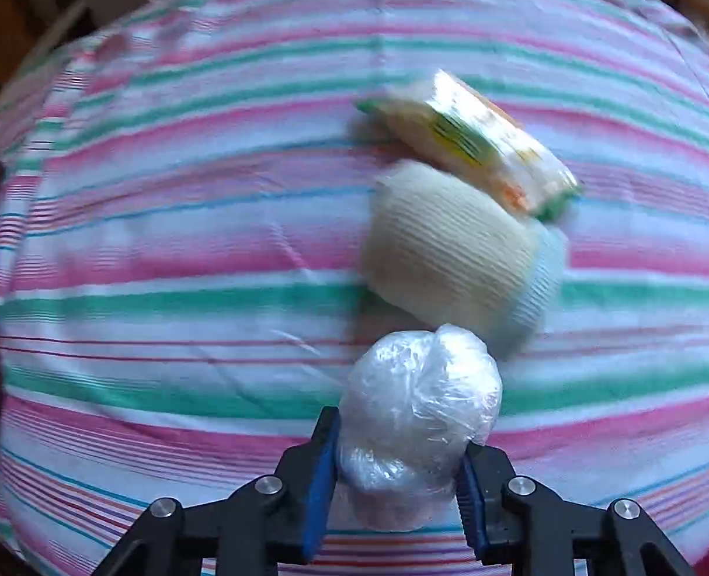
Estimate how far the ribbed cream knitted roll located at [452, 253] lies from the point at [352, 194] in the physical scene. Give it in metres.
Looks like 0.073 m.
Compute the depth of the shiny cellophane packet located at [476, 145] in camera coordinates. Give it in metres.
Estimated at 0.145 m.
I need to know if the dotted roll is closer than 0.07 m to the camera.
I can't spot any dotted roll.
